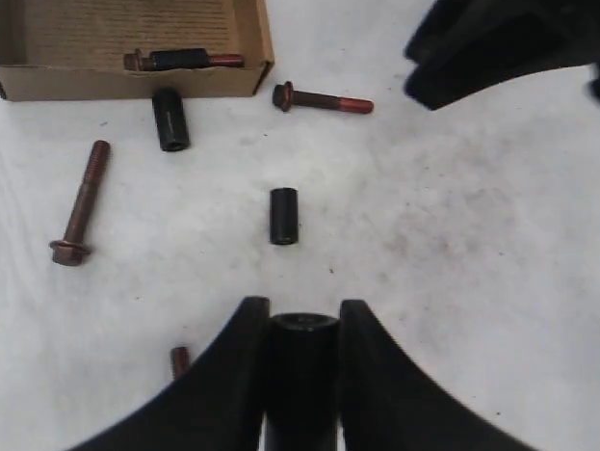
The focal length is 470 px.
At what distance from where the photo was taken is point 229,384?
3.06 inches

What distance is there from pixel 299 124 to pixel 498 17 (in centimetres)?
17.1

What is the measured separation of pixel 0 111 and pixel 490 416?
13.80 inches

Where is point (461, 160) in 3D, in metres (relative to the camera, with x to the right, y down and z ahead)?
(0.122, -0.049, 0.359)

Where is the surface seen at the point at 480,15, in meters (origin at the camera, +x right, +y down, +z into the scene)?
(0.067, -0.078, 0.175)

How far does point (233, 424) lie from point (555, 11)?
0.542ft

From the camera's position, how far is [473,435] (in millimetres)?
65

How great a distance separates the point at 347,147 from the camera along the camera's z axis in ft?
1.09

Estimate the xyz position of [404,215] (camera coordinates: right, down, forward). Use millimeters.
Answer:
(73, -7, 332)

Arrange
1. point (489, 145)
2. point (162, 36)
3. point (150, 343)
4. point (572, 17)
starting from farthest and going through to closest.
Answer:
point (489, 145)
point (162, 36)
point (150, 343)
point (572, 17)

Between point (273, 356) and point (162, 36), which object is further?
point (162, 36)

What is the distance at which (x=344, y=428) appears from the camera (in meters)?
0.11

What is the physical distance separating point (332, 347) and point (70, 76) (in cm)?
22.8

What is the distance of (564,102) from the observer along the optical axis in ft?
1.33

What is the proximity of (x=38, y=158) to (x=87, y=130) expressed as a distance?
3.1 cm

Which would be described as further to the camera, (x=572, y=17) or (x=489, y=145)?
(x=489, y=145)

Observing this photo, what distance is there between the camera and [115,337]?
0.26 metres

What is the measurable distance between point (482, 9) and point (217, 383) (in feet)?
0.53

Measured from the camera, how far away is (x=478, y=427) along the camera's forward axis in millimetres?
68

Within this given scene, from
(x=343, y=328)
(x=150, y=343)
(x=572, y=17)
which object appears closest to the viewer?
(x=343, y=328)

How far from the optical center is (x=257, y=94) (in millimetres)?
323

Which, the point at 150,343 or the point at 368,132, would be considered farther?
the point at 368,132

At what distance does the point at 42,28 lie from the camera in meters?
0.29
